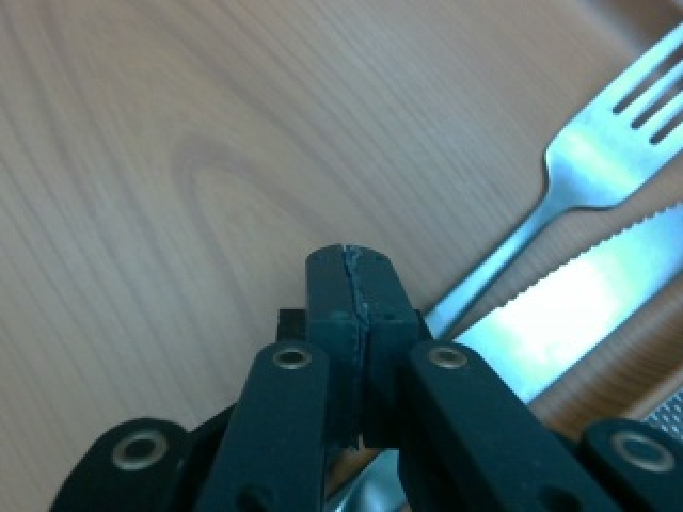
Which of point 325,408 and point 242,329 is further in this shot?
point 242,329

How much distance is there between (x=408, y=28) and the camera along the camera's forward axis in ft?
0.44

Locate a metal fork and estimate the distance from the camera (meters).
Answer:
(590, 161), 0.122 meters

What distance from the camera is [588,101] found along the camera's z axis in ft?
0.42

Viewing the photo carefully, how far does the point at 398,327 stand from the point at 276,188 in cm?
6.1

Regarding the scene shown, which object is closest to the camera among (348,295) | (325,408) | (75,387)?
(325,408)

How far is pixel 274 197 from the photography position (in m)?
0.12

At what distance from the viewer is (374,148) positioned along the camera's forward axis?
125 millimetres

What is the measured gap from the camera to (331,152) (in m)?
0.12

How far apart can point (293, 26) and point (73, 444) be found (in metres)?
0.13

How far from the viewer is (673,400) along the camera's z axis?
0.11 m

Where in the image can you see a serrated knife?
(600, 278)

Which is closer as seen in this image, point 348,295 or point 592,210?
point 348,295

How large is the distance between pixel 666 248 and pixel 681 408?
0.04 m

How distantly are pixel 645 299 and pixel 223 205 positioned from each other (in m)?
0.10

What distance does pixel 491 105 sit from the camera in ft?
0.42

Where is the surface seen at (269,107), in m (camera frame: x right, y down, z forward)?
(-0.020, -0.041, 0.128)

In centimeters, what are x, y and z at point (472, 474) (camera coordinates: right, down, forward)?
(1.4, 2.4, 5.2)

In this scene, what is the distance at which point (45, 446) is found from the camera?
10.8 cm
